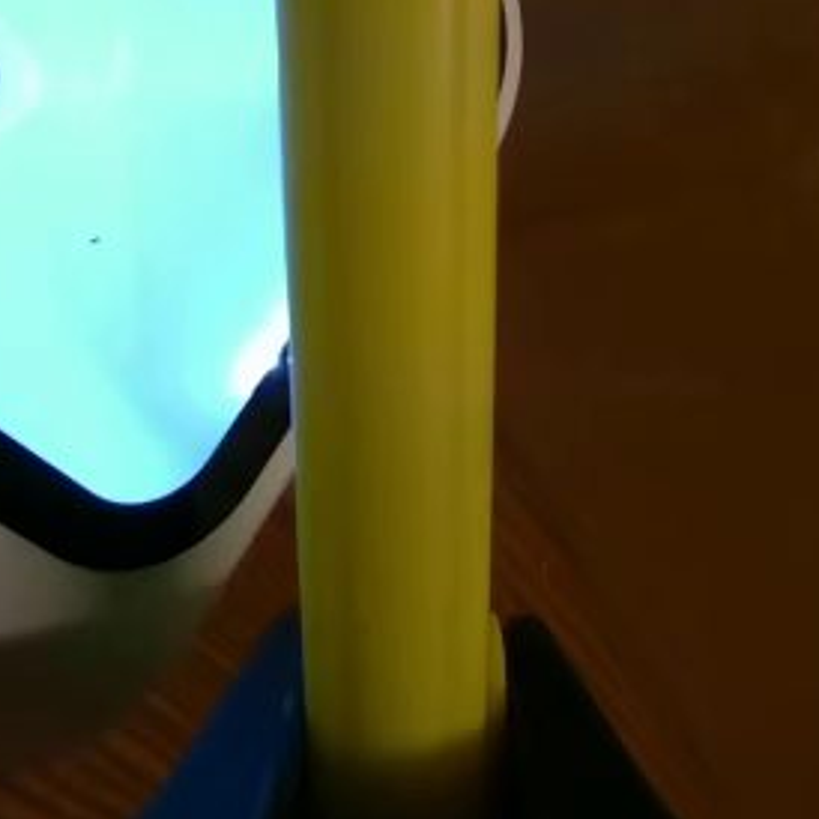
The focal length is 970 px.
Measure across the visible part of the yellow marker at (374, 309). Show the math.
True size: about 1.3 cm
Edges: (294, 309), (491, 309)
Apparent size = 491 - 294 = 197 px
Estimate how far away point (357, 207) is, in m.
0.060
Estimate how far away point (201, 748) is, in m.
0.066
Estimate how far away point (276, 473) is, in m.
0.110
